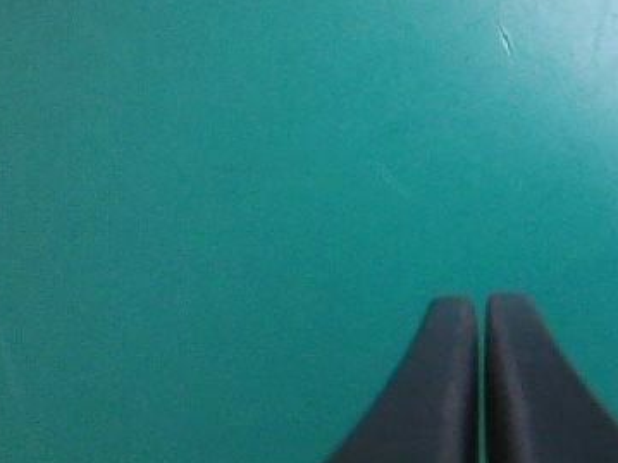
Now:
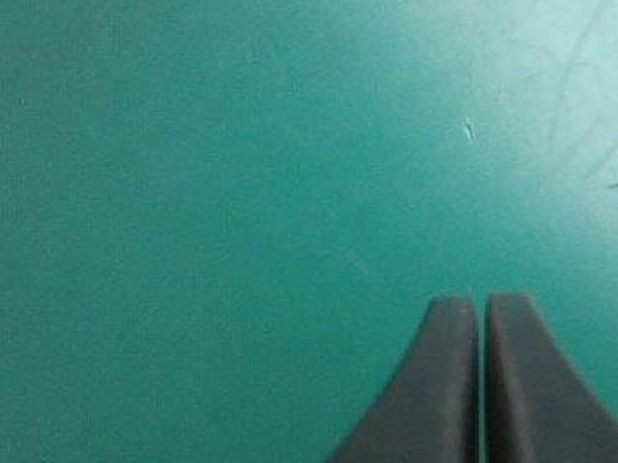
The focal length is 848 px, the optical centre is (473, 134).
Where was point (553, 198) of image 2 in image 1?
[599, 113]
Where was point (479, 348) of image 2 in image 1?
on the gripper
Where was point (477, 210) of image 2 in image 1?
[517, 127]
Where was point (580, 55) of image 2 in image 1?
out of view
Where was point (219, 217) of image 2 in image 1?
[243, 138]
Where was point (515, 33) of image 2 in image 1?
out of view
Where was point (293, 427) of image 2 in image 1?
[330, 353]
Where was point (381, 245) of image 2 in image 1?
[415, 165]
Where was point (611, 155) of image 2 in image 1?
out of view
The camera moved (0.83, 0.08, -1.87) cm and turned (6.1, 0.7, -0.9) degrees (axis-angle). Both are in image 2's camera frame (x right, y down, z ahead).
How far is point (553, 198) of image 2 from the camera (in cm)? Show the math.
In image 1: (599, 113)
Lens distortion: small
With the camera's turn undone = (599, 113) rotated by (-6.1, -0.7, 0.9) degrees = (588, 205)
Shift in x = 588 - 553 = 35 px
Pixels from centre = 588 - 473 = 115 px
Depth = (focal length · move right - pixels from centre · move ahead) / shift = (848 · 0.83 - 115 · (-1.87)) / 35 = (703.84 - (-215.05)) / 35 = 918.89 / 35 = 26.3 cm
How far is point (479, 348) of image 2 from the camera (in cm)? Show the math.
In image 1: it moves with the camera, so can't triangulate
Depth ≈ 10.4 cm
